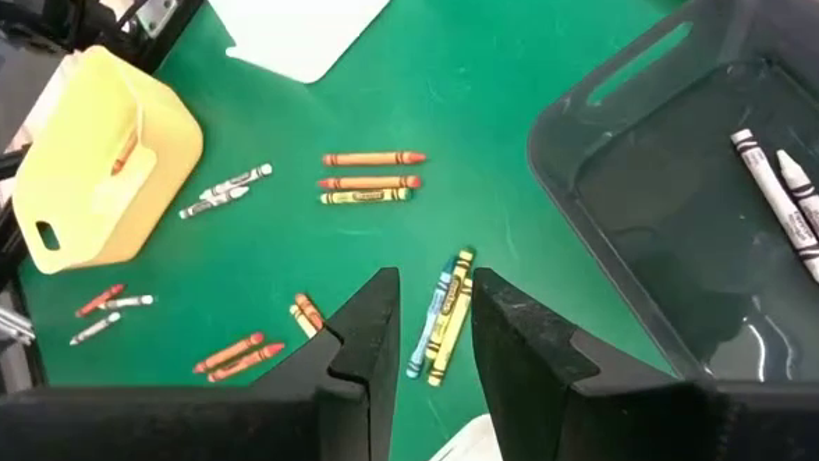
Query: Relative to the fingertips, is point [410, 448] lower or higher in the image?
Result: lower
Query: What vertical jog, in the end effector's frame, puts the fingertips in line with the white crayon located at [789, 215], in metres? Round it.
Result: 0.02 metres down
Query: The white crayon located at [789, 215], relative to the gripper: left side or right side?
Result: right
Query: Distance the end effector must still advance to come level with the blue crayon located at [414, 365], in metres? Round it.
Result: 0.16 metres
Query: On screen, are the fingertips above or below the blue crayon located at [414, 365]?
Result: above
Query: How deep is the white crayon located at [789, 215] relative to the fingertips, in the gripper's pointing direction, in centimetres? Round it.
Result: 11 centimetres
